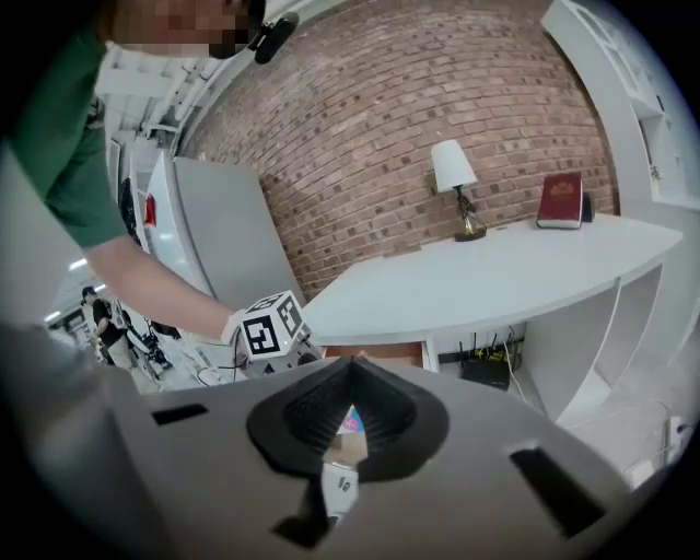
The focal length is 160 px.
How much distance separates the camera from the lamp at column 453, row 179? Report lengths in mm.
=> I'd say 478 millimetres.
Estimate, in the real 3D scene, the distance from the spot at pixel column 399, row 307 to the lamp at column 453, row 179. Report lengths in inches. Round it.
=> They're about 20 inches apart.
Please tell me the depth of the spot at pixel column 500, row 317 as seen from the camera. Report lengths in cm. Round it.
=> 19 centimetres.
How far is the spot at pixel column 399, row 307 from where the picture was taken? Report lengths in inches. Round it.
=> Approximately 13 inches.
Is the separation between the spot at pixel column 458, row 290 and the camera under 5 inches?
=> no
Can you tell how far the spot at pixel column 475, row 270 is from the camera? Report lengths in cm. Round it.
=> Around 34 centimetres.
